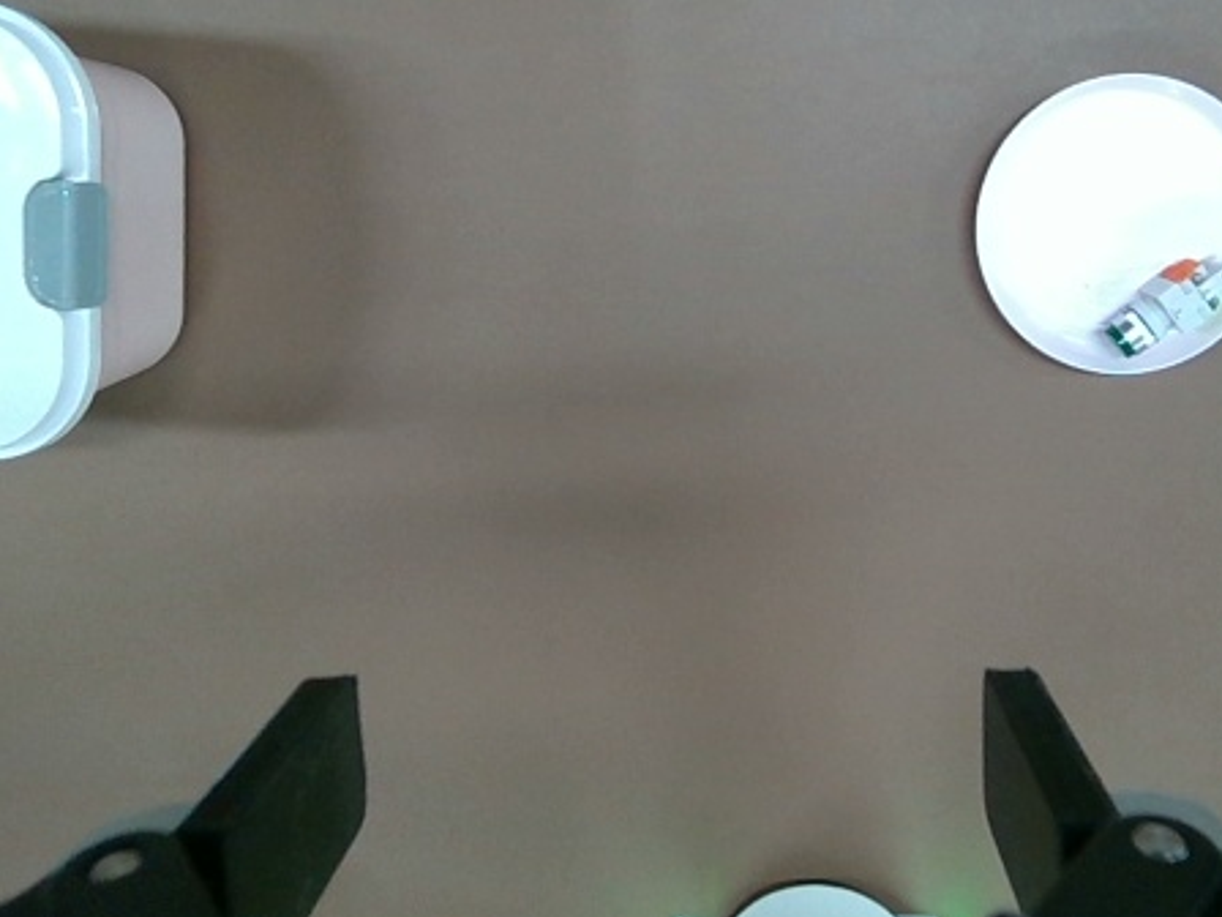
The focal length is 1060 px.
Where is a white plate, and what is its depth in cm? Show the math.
Pixel: (1133, 173)
Opposite edges: (1127, 75), (1127, 372)
Size in pixels = 372 - 75 = 297 px
Physical size ~ 18.4 cm
Distance = focal length * physical size / size in pixels = 1060 * 18.4 / 297 = 65.7 cm
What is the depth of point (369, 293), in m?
0.69
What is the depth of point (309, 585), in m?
0.72
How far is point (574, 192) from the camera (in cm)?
67.5
